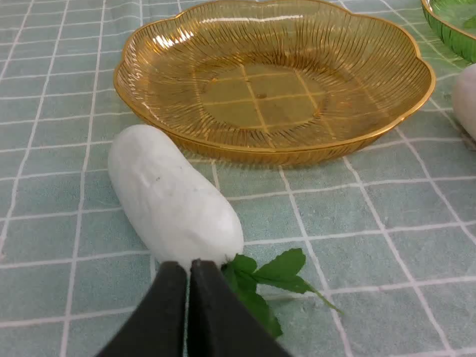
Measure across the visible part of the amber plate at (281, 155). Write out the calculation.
True size ~ 23.3 cm
Edge pixels: (113, 82), (435, 82)
Size in the image = 435 - 113 = 322 px
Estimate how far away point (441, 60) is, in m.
0.417
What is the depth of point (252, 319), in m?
0.086
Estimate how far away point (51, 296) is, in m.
0.256
